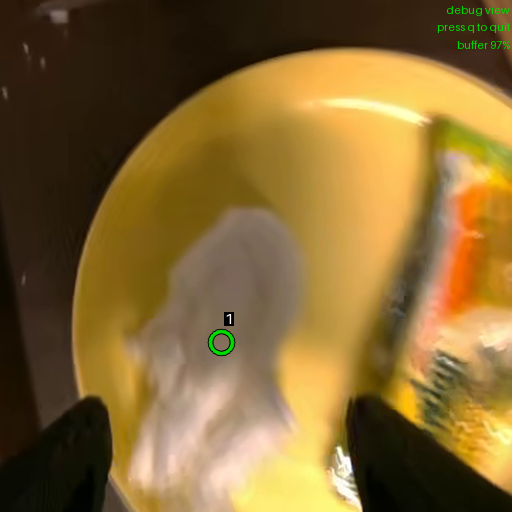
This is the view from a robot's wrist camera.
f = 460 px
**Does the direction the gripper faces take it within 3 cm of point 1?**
Yep.

